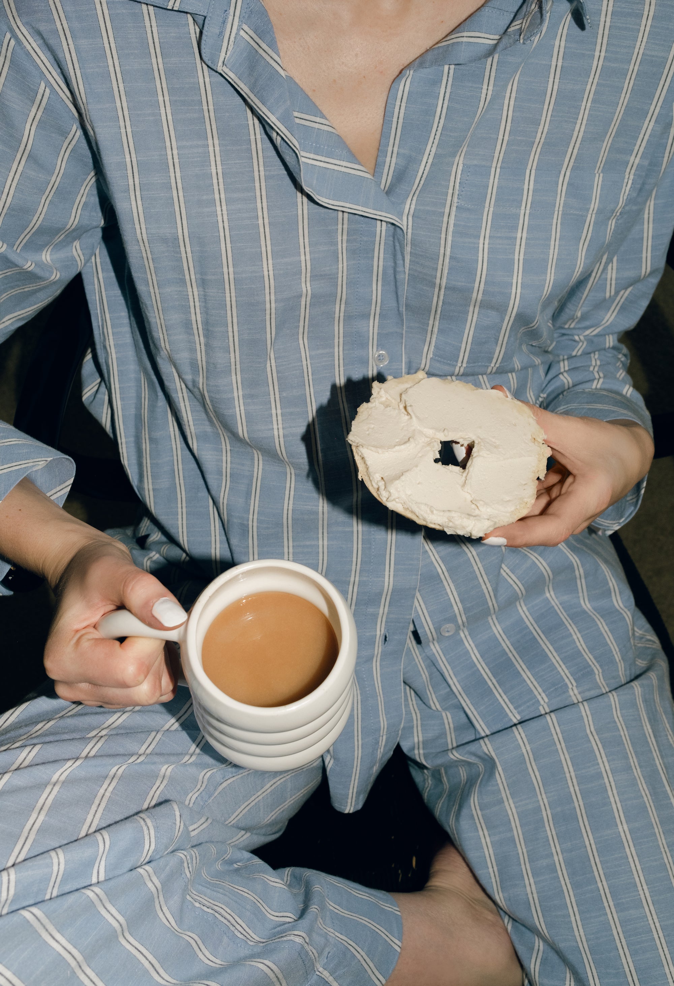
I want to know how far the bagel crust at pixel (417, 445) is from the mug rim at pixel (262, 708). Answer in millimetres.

183

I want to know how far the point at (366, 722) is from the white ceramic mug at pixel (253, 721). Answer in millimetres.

240

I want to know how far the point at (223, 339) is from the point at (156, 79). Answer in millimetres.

155

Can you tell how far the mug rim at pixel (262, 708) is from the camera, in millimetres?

513

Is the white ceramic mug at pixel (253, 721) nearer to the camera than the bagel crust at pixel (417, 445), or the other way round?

white ceramic mug

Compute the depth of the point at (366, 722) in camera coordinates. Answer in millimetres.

740

